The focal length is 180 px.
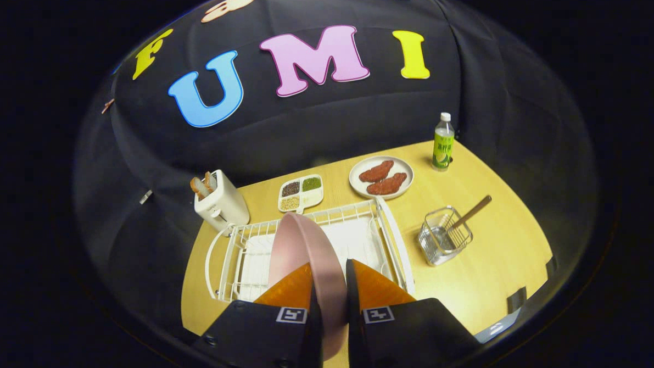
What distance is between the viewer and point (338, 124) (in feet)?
2.16

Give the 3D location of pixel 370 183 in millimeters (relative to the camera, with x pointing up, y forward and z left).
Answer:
(1, 545, -134)

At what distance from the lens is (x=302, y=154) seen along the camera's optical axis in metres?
0.71

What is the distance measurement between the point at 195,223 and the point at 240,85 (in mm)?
885

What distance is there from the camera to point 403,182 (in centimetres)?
50.6

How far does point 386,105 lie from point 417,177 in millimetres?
359

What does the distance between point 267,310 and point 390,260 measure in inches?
13.30

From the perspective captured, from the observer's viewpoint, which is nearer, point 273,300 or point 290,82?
point 273,300

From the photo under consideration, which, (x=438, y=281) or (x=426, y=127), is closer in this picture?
(x=438, y=281)

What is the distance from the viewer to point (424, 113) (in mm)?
679

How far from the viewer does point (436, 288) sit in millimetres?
245

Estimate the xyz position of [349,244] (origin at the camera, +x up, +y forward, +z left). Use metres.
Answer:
(-0.162, 0.395, -0.051)

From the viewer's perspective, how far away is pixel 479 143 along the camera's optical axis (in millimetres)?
709

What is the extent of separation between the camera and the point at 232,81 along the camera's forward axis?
46.5cm

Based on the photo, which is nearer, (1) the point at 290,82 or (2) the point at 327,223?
(2) the point at 327,223

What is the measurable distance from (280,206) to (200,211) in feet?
0.84

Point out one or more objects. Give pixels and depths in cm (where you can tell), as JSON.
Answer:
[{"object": "small wire basket", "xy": [442, 241]}, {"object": "green-labelled bottle", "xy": [443, 143], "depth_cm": 43.3}, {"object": "white toaster", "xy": [223, 204], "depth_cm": 44.5}, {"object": "wooden table", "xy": [497, 269]}, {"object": "pink plate", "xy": [302, 247]}, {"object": "white wire dish rack", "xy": [390, 236]}]

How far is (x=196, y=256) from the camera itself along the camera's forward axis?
470 mm
